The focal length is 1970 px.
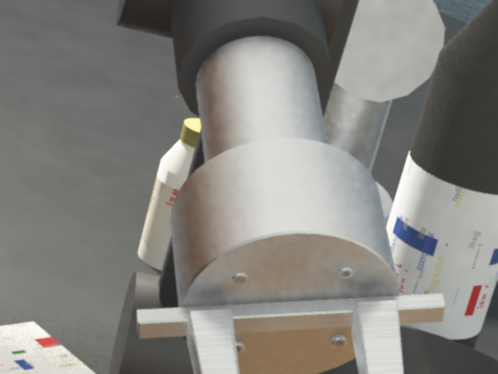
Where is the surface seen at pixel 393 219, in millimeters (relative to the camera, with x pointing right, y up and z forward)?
(104, -23, 1423)

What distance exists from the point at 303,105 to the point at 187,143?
804mm

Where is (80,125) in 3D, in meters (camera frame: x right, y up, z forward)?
(-0.150, 0.055, 1.752)

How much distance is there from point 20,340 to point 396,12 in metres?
0.455

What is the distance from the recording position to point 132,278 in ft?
3.391

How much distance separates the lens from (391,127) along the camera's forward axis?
1.967 metres

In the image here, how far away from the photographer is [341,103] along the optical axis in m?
1.603

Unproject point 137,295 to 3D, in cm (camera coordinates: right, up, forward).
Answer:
(-5.7, -5.5, 100.0)

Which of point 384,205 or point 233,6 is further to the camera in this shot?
point 384,205

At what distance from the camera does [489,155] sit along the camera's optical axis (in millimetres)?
1368

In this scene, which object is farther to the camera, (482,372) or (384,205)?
(384,205)

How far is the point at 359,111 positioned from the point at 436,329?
0.836 ft

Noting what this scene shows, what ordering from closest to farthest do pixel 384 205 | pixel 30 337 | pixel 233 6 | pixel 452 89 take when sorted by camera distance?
1. pixel 233 6
2. pixel 30 337
3. pixel 452 89
4. pixel 384 205

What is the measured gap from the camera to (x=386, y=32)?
1565mm

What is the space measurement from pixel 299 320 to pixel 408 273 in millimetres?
783

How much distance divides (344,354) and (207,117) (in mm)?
98

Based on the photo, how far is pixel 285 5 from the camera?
0.706 m

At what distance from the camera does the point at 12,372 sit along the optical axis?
1.232 m

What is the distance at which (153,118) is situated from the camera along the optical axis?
1.815 m

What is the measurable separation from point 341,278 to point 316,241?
0.020 m

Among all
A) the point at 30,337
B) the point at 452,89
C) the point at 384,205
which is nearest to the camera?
the point at 30,337

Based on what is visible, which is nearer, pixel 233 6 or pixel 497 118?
pixel 233 6

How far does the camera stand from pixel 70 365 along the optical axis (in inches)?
49.65
